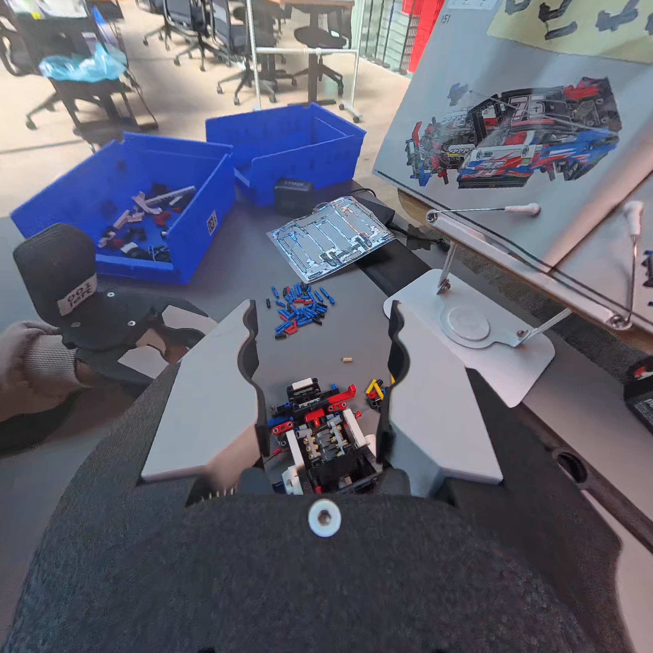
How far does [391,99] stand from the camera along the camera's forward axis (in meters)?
3.262

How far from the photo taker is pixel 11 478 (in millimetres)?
275

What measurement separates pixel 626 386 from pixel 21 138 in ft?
11.837

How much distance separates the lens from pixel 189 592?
0.135 feet

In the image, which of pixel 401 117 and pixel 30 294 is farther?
pixel 401 117

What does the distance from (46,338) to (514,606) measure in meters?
0.389

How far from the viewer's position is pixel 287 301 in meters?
0.436

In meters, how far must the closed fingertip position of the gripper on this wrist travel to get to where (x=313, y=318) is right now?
0.260

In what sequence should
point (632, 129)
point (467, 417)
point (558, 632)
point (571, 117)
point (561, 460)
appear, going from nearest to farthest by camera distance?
1. point (558, 632)
2. point (467, 417)
3. point (632, 129)
4. point (571, 117)
5. point (561, 460)

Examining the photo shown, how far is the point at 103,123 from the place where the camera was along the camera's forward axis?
7.176 ft

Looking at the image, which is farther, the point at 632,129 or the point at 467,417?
the point at 632,129

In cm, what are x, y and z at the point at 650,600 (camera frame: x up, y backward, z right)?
(-24.7, -24.7, 29.2)

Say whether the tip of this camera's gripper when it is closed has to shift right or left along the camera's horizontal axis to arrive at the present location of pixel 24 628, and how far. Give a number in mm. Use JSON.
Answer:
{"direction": "left", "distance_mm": 45}

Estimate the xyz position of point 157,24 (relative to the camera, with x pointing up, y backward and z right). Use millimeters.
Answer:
(4598, -4178, -2570)

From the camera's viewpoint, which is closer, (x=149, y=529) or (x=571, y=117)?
(x=149, y=529)

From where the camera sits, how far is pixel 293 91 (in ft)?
10.608

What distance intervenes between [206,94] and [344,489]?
13.216 feet

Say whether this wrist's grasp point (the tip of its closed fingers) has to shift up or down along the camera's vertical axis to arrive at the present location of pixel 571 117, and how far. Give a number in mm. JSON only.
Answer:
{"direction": "up", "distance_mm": 156}

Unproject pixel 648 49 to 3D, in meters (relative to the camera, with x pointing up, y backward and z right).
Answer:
(0.190, -0.189, 0.222)

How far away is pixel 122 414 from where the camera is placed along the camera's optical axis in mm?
319

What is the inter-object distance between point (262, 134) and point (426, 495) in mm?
803

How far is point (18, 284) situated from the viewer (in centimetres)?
42.3

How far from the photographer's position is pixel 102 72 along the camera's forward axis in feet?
5.639

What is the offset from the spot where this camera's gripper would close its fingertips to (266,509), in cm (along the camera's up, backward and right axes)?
(-4.8, 10.2, -1.1)

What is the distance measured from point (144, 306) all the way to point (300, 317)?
0.202 m

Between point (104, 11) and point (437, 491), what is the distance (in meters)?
3.200

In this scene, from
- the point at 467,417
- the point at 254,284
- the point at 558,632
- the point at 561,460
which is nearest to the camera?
the point at 558,632
